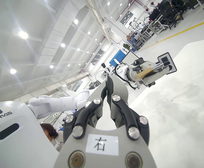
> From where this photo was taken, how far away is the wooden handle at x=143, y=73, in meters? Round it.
0.16 meters.
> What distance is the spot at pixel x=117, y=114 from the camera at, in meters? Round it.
0.08 meters.
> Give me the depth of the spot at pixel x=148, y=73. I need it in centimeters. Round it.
16 centimeters.
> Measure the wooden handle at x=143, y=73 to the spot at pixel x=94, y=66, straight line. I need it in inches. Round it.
251 inches.
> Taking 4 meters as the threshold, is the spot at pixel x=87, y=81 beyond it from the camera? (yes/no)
Yes.
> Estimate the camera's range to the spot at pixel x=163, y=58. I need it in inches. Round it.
9 inches.
